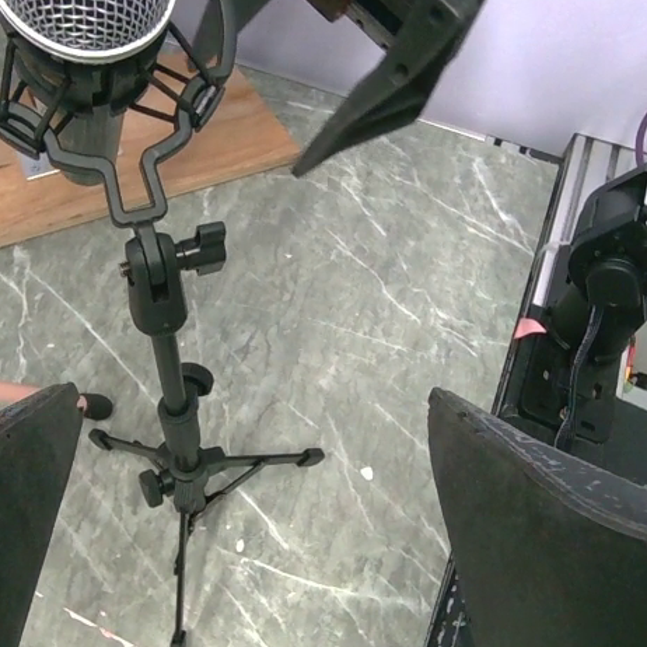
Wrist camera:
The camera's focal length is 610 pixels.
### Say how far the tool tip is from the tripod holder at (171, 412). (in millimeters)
That's about 147 mm.

